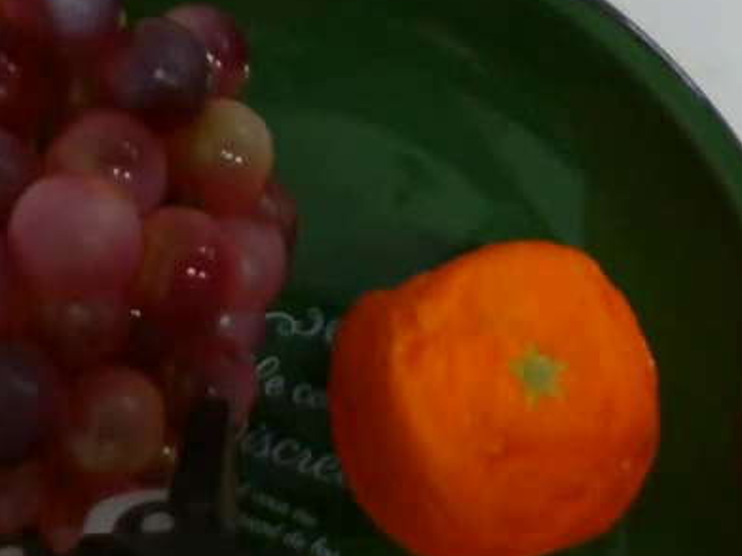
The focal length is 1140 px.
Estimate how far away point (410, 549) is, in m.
0.216
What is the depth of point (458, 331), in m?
0.196
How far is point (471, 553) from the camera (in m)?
0.204
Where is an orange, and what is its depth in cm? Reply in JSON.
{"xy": [496, 380], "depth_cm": 19.4}
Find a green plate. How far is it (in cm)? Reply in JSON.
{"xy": [454, 95], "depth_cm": 25.1}
